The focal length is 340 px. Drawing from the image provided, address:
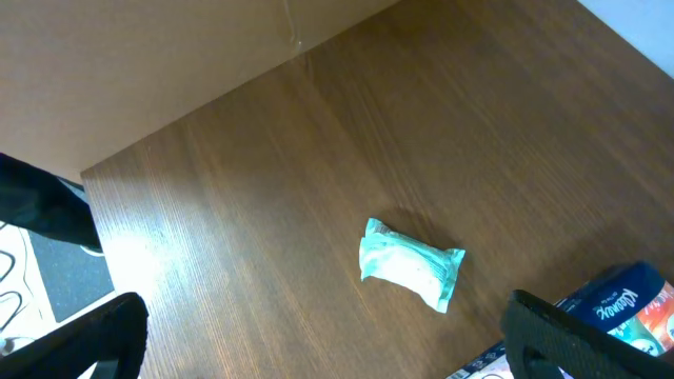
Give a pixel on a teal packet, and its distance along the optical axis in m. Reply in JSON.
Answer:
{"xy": [410, 262], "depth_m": 0.387}

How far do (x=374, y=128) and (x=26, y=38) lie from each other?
15.72 inches

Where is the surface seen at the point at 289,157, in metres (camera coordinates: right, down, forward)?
(-0.070, -0.048, 0.494)

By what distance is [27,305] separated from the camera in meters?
1.335

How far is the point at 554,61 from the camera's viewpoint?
1.643 feet

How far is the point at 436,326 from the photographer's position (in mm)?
397

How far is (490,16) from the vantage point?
0.542 m

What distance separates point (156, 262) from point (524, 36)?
63.4 cm

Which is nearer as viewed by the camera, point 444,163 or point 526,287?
point 526,287

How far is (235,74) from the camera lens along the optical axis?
1.699 ft

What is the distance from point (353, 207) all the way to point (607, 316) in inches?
11.45

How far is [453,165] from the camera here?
0.463 m

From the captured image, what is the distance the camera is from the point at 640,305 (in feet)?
1.080

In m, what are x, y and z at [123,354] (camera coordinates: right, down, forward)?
(-0.046, 0.035, 0.073)

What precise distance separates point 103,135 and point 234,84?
0.656 ft

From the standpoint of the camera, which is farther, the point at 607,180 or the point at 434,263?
the point at 607,180

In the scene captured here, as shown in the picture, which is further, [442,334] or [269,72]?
[269,72]

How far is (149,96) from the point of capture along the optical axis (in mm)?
470
